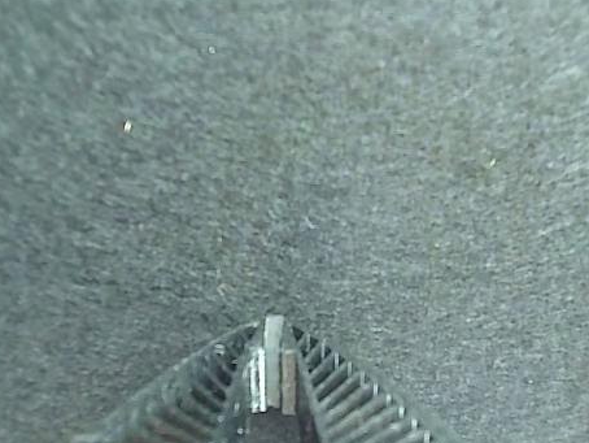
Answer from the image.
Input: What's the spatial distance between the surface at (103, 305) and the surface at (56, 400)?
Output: Roughly 0.9 in in a straight line.
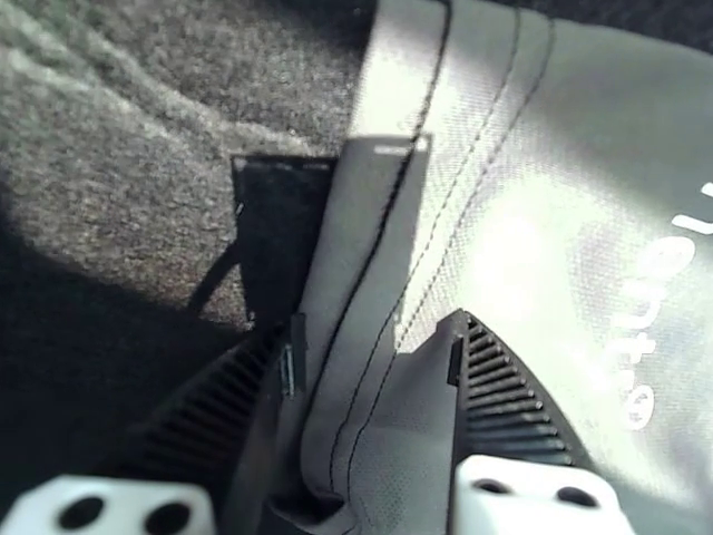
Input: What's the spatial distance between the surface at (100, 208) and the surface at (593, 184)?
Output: Roughly 4.7 in in a straight line.
